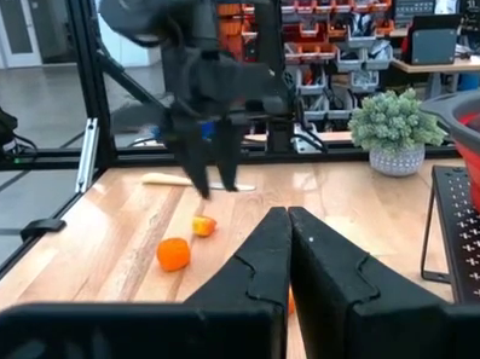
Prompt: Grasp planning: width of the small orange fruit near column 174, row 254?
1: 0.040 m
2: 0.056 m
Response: 1

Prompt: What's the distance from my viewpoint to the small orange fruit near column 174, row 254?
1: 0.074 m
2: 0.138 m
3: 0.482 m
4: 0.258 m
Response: 3

